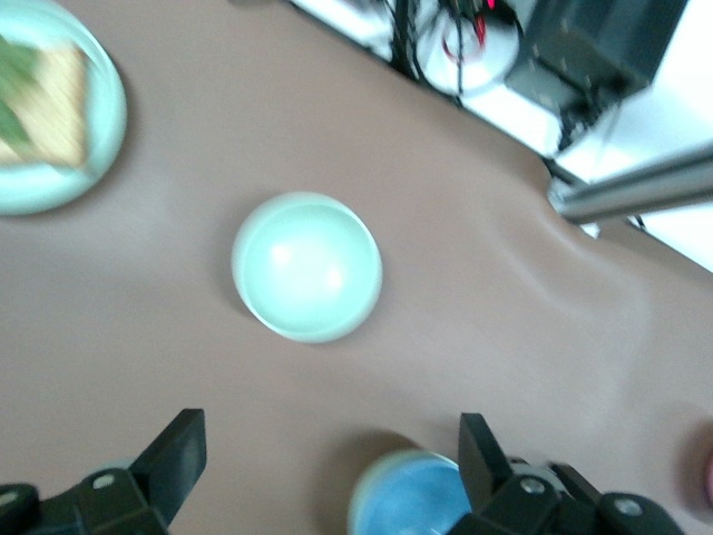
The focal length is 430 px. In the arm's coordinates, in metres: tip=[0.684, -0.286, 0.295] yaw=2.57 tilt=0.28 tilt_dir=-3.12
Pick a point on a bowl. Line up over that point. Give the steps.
Bowl: at (305, 255)
Spot straight below the gripper: (287, 351)
Gap right in the image: about 0.020 m
Gap up in the image: about 0.100 m
Image right, in the arm's axes = (cos(yaw), sin(yaw)) = (cos(2.57), sin(2.57)) = (-0.841, 0.541)
Image up, in the arm's axes = (-sin(yaw), cos(yaw)) = (-0.541, -0.841)
Move = gap right * image right + gap up * image up = 0.020 * (-0.841, 0.541) + 0.100 * (-0.541, -0.841) = (-0.071, -0.073) m
New position = tip + move = (0.684, -0.286) + (-0.071, -0.073) = (0.613, -0.359) m
Length of the move = sqrt((-0.071)^2 + (-0.073)^2) = 0.102 m
Lined up before moving (within 0.02 m)? 0.102 >= 0.02, so no
